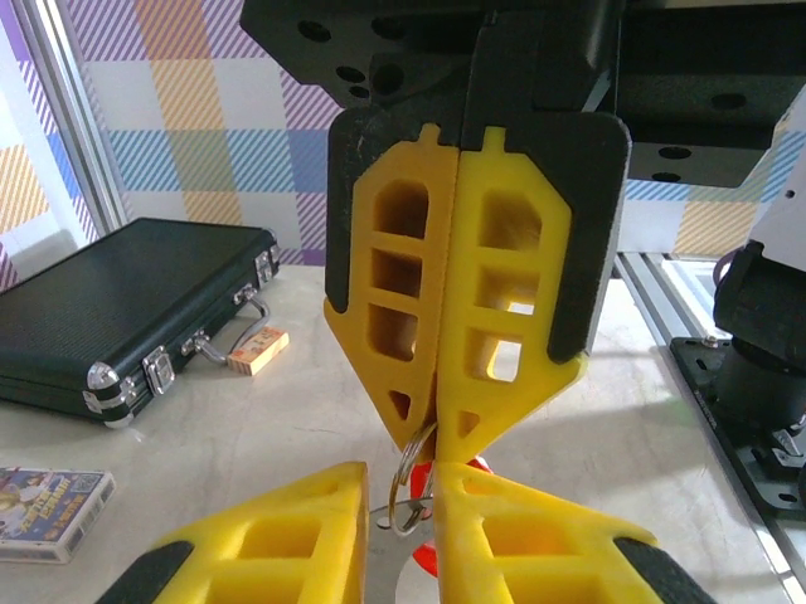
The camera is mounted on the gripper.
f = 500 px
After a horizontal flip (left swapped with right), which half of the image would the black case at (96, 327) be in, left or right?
right
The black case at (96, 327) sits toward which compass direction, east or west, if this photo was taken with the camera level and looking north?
west
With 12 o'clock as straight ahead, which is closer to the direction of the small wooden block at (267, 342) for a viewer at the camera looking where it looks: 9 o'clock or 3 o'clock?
9 o'clock
